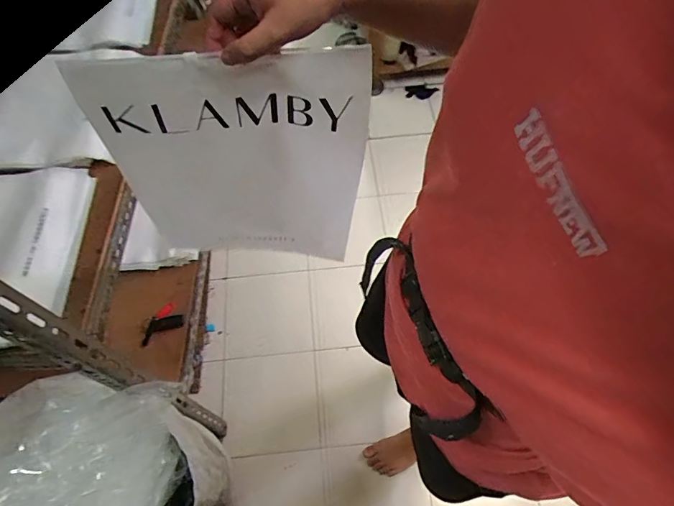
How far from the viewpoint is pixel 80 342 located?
25.44 inches

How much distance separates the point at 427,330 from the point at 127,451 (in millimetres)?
555

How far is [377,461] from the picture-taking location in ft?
4.146

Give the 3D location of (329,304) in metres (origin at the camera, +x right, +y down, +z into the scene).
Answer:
(-0.028, 0.188, 1.602)

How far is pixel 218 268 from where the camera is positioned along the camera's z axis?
5.208 ft

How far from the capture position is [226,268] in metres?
1.600

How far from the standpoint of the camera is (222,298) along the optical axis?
1.583m

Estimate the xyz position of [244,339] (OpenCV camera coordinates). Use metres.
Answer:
(-0.329, 0.308, 1.554)

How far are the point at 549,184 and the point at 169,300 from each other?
1061 mm

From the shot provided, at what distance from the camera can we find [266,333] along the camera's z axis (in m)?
1.570

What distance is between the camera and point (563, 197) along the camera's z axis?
209mm

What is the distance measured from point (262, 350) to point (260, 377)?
0.153m

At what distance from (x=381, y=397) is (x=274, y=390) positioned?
1.132ft

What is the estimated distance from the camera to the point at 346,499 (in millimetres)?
1272

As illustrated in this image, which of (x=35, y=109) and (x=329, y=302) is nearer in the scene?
(x=35, y=109)

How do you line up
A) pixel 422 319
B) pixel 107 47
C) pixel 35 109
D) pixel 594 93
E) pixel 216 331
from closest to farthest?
1. pixel 594 93
2. pixel 422 319
3. pixel 35 109
4. pixel 107 47
5. pixel 216 331

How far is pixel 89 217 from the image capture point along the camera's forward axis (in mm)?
717

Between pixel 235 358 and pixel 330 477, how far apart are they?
50.6 cm

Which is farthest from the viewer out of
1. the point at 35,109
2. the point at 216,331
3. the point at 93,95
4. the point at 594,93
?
the point at 216,331

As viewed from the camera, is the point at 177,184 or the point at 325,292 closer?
the point at 177,184

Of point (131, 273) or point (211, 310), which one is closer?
point (131, 273)

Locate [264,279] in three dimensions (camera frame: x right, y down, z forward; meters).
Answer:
(-0.266, 0.099, 1.606)

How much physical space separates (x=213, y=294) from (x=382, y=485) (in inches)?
33.27
